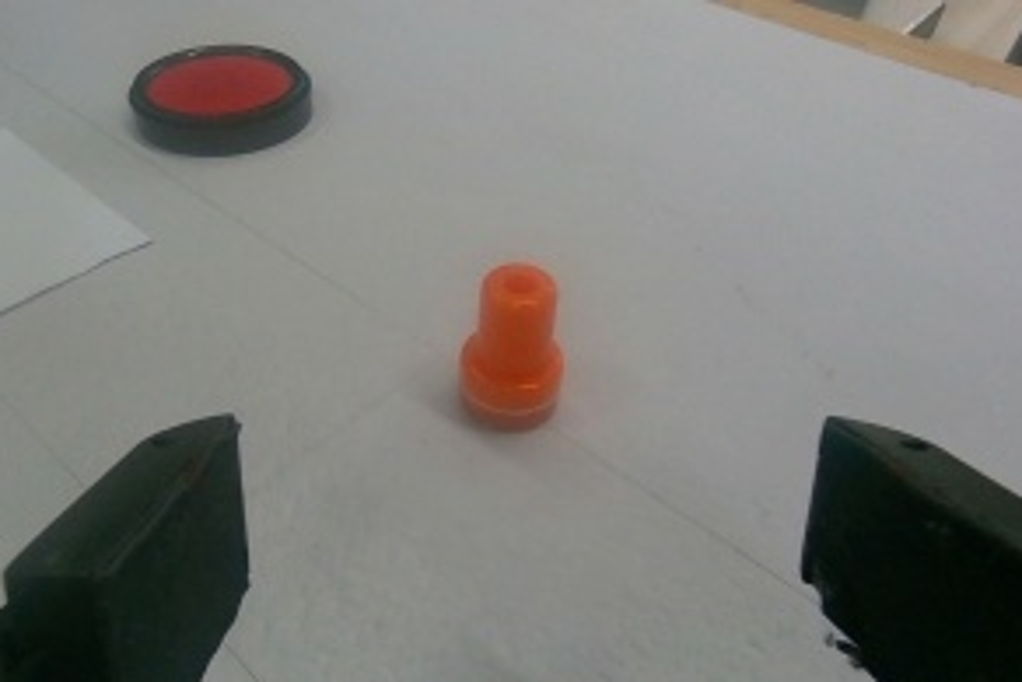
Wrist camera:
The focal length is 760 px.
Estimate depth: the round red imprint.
29.3cm.
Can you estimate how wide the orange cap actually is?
2.2cm.
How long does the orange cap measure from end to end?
4.0cm.
